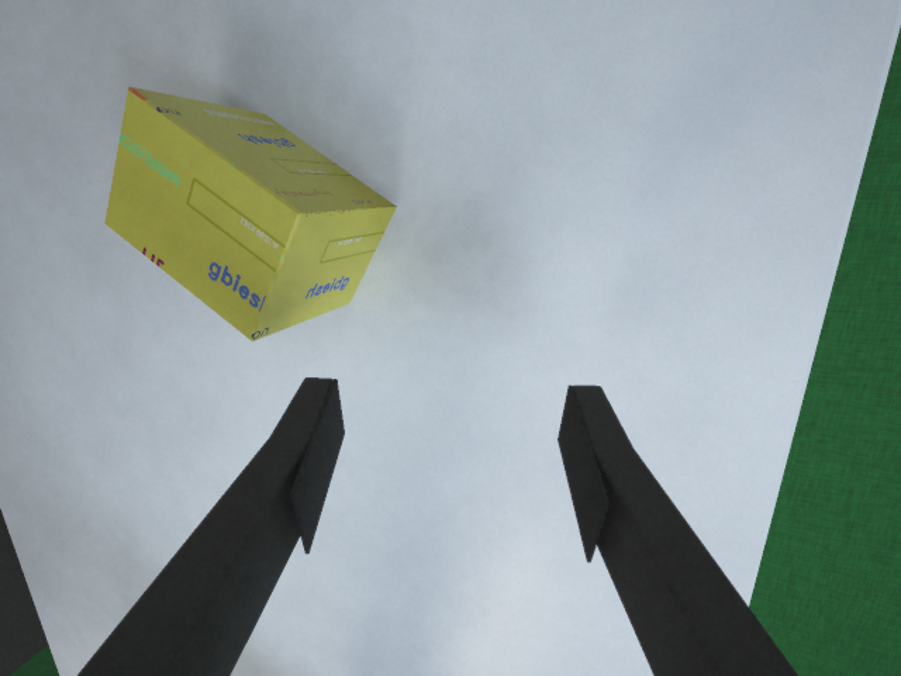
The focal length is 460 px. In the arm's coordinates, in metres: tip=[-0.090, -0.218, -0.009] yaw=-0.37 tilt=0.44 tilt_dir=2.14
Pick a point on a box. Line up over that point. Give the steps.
Box: at (241, 211)
Going straight down, the gripper lands at: (507, 345)
Offset right in the image ≈ -0.076 m
Offset up in the image ≈ 0.055 m
Image right, in the arm's axes = (cos(yaw), sin(yaw)) = (cos(-0.37), sin(-0.37)) = (0.932, -0.362)
Image up, in the arm's axes = (-sin(yaw), cos(yaw)) = (0.362, 0.932)
Move = offset right * image right + offset up * image up = -0.076 * (0.932, -0.362) + 0.055 * (0.362, 0.932) = (-0.051, 0.079) m
Target = tip + move = (-0.090, -0.218) + (-0.051, 0.079) = (-0.141, -0.139) m
Distance to move = sqrt((-0.051)^2 + 0.079^2) = 0.094 m
Lined up to begin with (within 0.02 m)? 0.094 >= 0.02, so no
